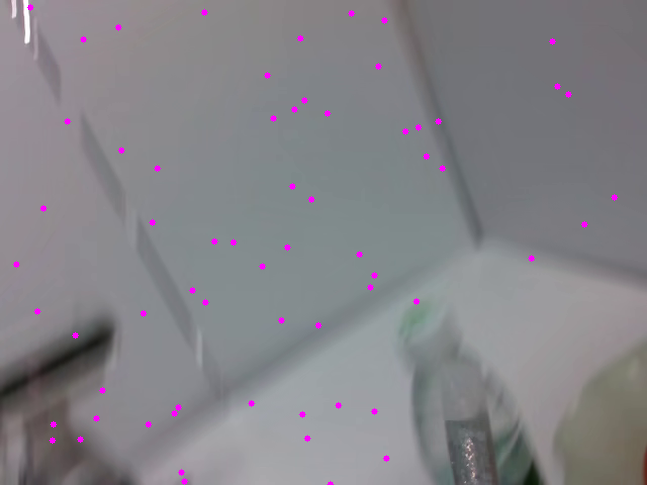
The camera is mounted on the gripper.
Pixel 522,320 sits 67.2 cm from the camera.
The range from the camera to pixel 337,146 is 79.6 cm.
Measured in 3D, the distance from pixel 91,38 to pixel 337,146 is 31.2 cm.
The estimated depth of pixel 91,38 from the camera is 69.4 cm.
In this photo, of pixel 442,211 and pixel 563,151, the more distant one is pixel 442,211.
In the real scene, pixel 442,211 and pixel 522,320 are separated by 22.9 cm, point to point.
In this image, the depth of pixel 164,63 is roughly 71.9 cm.
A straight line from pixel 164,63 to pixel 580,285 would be 53.6 cm long.
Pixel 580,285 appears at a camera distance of 67.8 cm.
